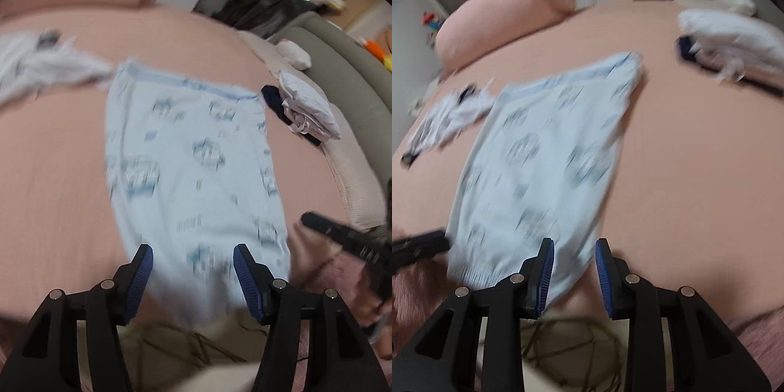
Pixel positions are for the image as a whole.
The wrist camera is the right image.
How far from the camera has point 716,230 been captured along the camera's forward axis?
0.382 ft

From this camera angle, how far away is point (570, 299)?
12.4cm

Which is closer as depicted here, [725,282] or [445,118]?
[725,282]

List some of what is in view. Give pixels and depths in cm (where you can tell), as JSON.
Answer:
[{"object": "pink pillow", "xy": [489, 33]}, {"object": "sheet", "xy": [709, 181], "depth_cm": 13.3}]

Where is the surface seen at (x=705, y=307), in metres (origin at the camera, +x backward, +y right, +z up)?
(-0.053, 0.047, -0.043)

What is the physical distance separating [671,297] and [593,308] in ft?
0.235

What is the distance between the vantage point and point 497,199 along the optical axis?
17.1 cm

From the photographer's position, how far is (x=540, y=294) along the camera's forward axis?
0.067m

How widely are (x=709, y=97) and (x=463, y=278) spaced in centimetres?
34.0

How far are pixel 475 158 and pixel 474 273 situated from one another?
154 mm

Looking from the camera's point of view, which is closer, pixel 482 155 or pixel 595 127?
pixel 595 127

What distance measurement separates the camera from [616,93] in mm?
185

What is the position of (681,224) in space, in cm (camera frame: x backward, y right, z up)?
(-12.7, 7.0, -2.1)

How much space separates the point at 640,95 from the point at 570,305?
8.93 inches

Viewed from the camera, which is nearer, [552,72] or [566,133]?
[566,133]

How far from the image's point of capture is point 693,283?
106 mm

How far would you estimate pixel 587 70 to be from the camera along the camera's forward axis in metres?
0.226

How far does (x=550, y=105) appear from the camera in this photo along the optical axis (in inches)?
8.46
